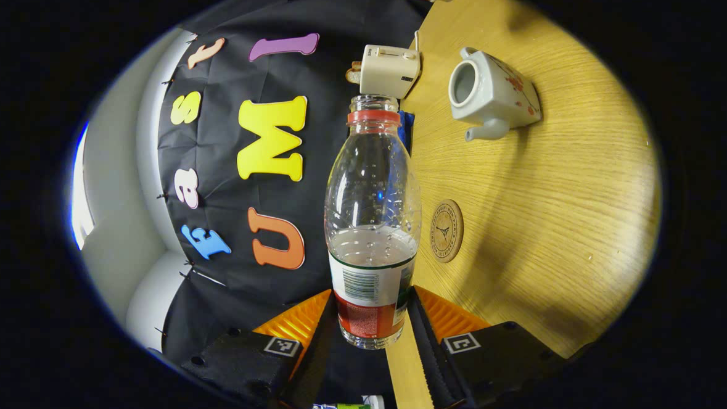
### closer one? pixel [385, 299] / pixel [276, 192]
Pixel [385, 299]

### closer one? pixel [306, 209] / pixel [411, 78]
Pixel [411, 78]

### closer one? pixel [235, 189] / pixel [235, 266]
Pixel [235, 189]

### how far is it pixel [235, 189] to pixel [252, 242]
~10.4 in

### Is pixel [252, 242] in excess of 20 in from the lens? (yes/no)
Yes

### Estimate how far pixel [385, 299] lies from pixel [306, 209] in the physical scene.
~24.4 in

